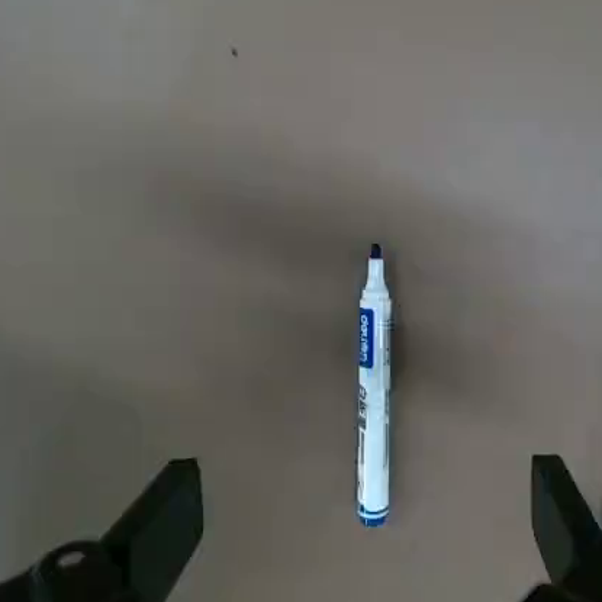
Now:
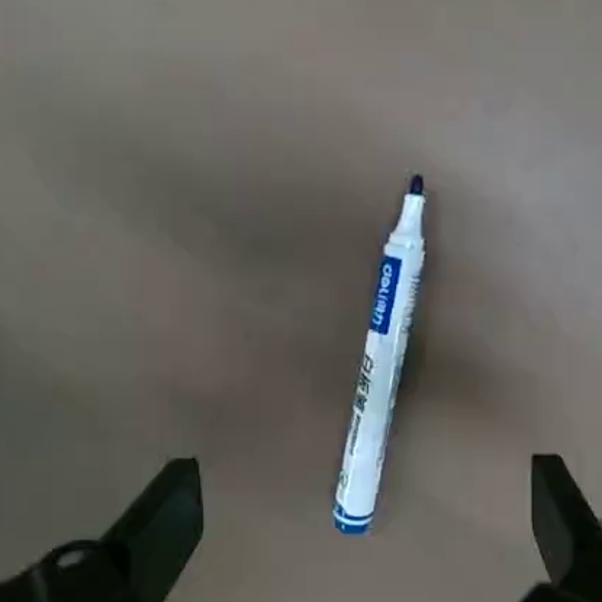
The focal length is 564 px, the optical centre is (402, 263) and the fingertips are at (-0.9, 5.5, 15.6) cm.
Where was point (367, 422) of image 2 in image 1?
[370, 438]
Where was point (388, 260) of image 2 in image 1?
[363, 311]
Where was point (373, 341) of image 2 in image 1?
[363, 375]
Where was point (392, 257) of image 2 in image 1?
[366, 309]
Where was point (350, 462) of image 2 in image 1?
[363, 469]
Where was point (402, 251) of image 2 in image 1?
[373, 304]
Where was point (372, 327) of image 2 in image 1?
[360, 363]
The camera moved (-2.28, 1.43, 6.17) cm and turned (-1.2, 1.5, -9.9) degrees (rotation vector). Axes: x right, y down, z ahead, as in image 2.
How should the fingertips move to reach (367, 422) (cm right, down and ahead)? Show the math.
Match in image 1: (370, 438)
Lens distortion: small
With the camera's turn undone = (370, 438) rotated by (1.2, -1.5, 9.9) degrees = (327, 416)
Disparity in x = 327 - 367 = -40 px
Pixels from centre = 327 - 402 = -75 px
Depth = (focal length * move right - pixels from centre * move ahead) / disparity = (564 * (-2.28) - (-75) * 6.17) / (-40) = (-1285.92 - (-462.75)) / (-40) = -823.17 / (-40) = 20.6 cm
Right of the camera = (x - centre x) * depth / focal length = (367 - 402) * 20.6 / 564 = -1.3 cm
Down from the camera = (y - centre y) * depth / focal length = (422 - 263) * 20.6 / 564 = 5.8 cm
From the fingertips = (right, down, depth) - fingertips = (-1.3, 5.8, 20.6) - (-0.9, 5.5, 15.6) = (-0.4, 0.3, 5.0) cm
Between the fingers? no
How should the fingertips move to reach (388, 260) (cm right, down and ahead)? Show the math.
Match in image 1: (363, 311)
Lens distortion: small
With the camera's turn undone = (363, 311) rotated by (1.2, -1.5, 9.9) degrees = (342, 291)
Disparity in x = 342 - 388 = -46 px
Pixels from centre = 342 - 402 = -60 px
Depth = (focal length * move right - pixels from centre * move ahead) / disparity = (564 * (-2.28) - (-60) * 6.17) / (-46) = (-1285.92 - (-370.2)) / (-46) = -915.72 / (-46) = 19.9 cm
Right of the camera = (x - centre x) * depth / focal length = (388 - 402) * 19.9 / 564 = -0.5 cm
Down from the camera = (y - centre y) * depth / focal length = (260 - 263) * 19.9 / 564 = -0.1 cm
From the fingertips = (right, down, depth) - fingertips = (-0.5, -0.1, 19.9) - (-0.9, 5.5, 15.6) = (0.4, -5.6, 4.3) cm
Between the fingers? no
